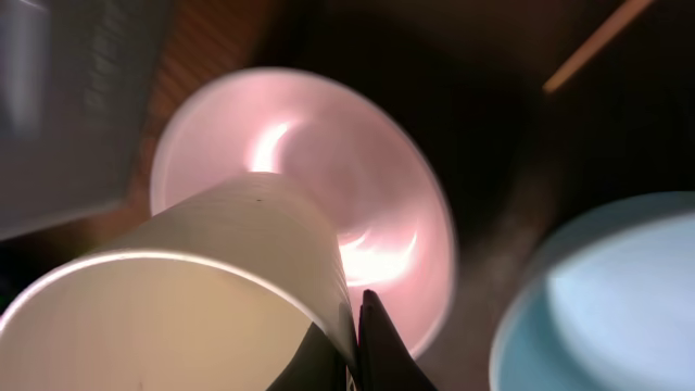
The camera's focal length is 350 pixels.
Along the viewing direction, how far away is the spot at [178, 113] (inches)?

7.2 inches

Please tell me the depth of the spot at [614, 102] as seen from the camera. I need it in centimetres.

11.9 centimetres

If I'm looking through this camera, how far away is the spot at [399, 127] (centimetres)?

14.6 centimetres

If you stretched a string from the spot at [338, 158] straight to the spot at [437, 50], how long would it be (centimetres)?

6.0 centimetres

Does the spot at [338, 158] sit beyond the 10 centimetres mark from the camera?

Yes

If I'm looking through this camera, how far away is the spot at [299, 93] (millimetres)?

155 millimetres

